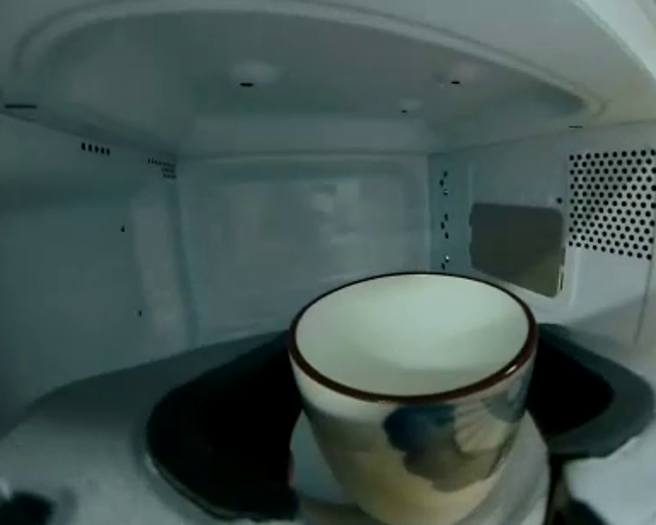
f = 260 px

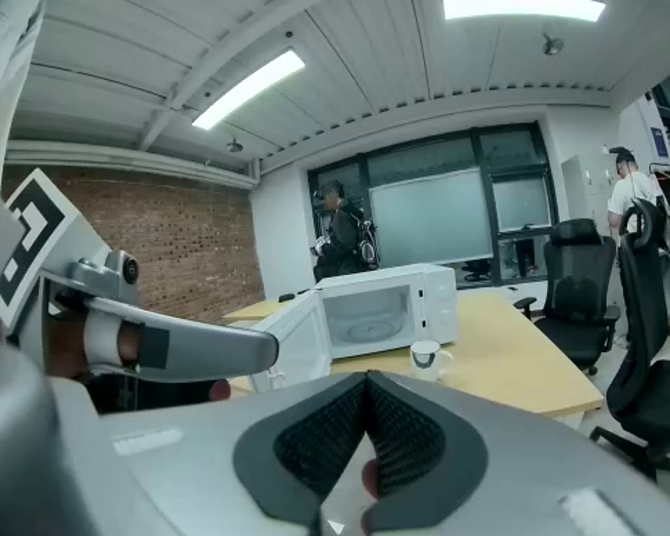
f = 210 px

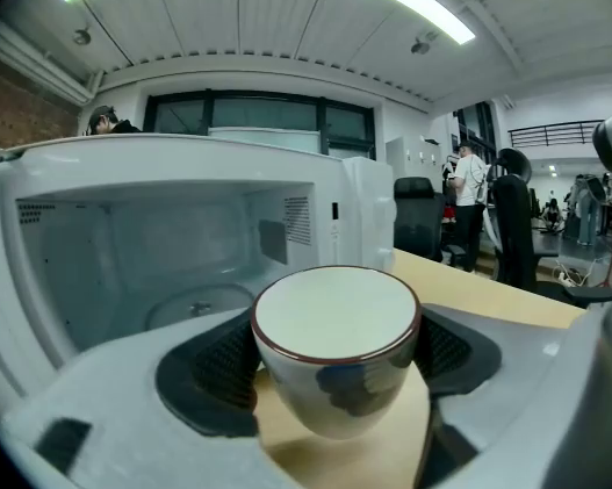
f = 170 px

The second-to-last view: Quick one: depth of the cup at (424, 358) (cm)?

That's 43.2 centimeters.

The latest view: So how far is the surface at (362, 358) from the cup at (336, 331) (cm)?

Close to 2.1 centimeters.

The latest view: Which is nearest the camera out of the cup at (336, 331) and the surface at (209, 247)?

The cup at (336, 331) is closest.

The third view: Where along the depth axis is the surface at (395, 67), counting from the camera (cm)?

It's 151.7 centimeters away.

